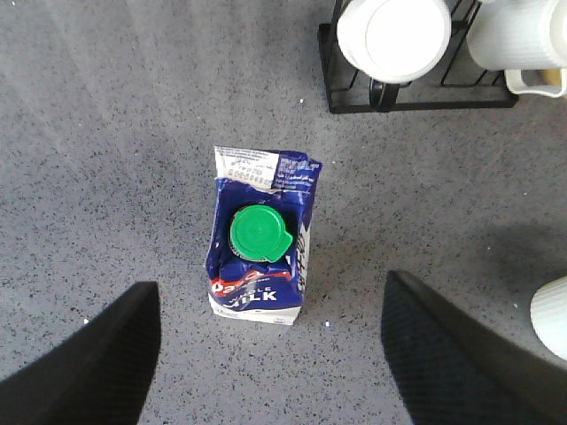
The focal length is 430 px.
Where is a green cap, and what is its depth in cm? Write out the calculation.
Pixel: (260, 238)
Opposite edges: (230, 233), (288, 233)
Span in pixels = 288 - 230 = 58 px
Physical span: about 3.3 cm
Depth = focal length * physical span / span in pixels = 430 * 3.3 / 58 = 24.5 cm
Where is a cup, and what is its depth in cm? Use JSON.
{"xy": [516, 35], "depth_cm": 41.1}
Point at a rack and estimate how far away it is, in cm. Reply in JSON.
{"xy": [446, 88], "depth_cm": 53.8}
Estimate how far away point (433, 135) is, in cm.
51.6
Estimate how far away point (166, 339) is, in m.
0.400
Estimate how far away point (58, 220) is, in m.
0.440
